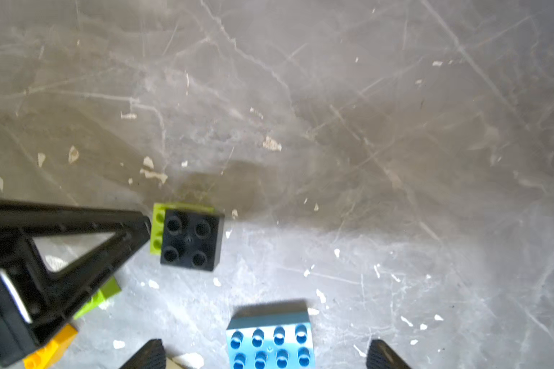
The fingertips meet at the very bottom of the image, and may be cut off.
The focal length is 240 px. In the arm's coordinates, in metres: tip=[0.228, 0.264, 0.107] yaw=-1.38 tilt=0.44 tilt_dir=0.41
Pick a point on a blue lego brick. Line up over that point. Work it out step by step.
Blue lego brick: at (269, 341)
Spot straight below the gripper: (275, 275)
Offset right in the picture ≈ -0.003 m
Offset up in the picture ≈ -0.041 m
Picture right, in the arm's axes = (cos(yaw), sin(yaw)) = (cos(-1.38), sin(-1.38)) = (0.190, -0.982)
Picture up, in the arm's axes = (-sin(yaw), cos(yaw)) = (0.982, 0.190)
Move = offset right × picture right + offset up × picture up = -0.003 × (0.190, -0.982) + (-0.041) × (0.982, 0.190) = (-0.041, -0.005) m
New position = tip + move = (0.228, 0.264) + (-0.041, -0.005) = (0.187, 0.259) m
Length of the move = √((-0.041)² + (-0.005)²) = 0.041 m
Already lined up (within 0.02 m)? 0.041 ≥ 0.02, so no
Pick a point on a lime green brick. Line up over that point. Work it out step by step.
Lime green brick: at (153, 233)
Spot straight below the gripper: (275, 275)
Offset right in the picture ≈ -0.082 m
Offset up in the picture ≈ 0.035 m
Picture right, in the arm's axes = (cos(yaw), sin(yaw)) = (cos(-1.38), sin(-1.38)) = (0.190, -0.982)
Picture up, in the arm's axes = (-sin(yaw), cos(yaw)) = (0.982, 0.190)
Move = offset right × picture right + offset up × picture up = -0.082 × (0.190, -0.982) + 0.035 × (0.982, 0.190) = (0.019, 0.087) m
New position = tip + move = (0.228, 0.264) + (0.019, 0.087) = (0.247, 0.351) m
Length of the move = √(0.019² + 0.087²) = 0.089 m
Already lined up (within 0.02 m)? 0.089 ≥ 0.02, so no
